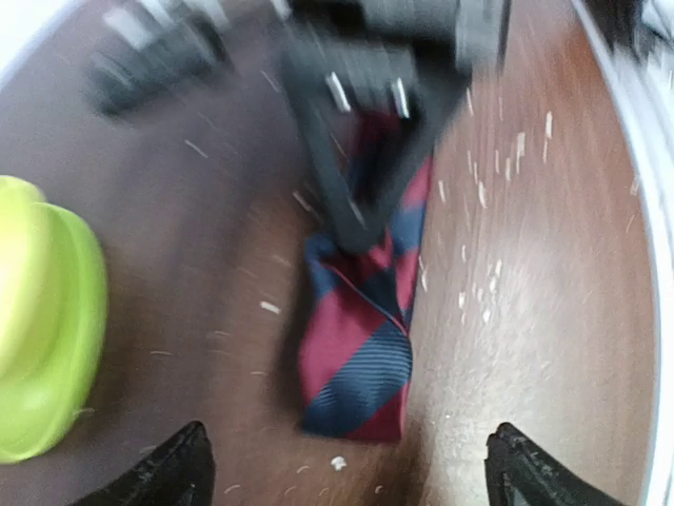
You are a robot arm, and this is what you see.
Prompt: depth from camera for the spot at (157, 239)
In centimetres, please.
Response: Close to 17.3 centimetres.

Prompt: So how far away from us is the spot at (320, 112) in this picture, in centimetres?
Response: Estimated at 11.2 centimetres.

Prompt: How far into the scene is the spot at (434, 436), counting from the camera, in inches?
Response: Estimated at 5.2 inches.

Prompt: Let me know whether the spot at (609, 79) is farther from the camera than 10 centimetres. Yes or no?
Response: Yes

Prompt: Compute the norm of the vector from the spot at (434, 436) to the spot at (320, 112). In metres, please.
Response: Close to 0.133 metres.

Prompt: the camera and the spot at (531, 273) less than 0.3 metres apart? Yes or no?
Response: Yes

